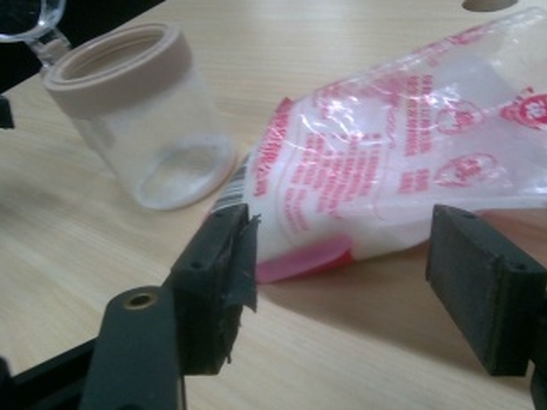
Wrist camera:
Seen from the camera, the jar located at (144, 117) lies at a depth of 20.5 centimetres.
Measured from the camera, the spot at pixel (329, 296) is 17.3 centimetres away.
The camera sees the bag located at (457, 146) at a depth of 13.8 centimetres.
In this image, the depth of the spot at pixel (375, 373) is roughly 14.3 centimetres.
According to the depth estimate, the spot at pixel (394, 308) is 15.9 centimetres from the camera.
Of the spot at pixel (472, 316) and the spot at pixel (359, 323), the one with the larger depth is the spot at pixel (359, 323).
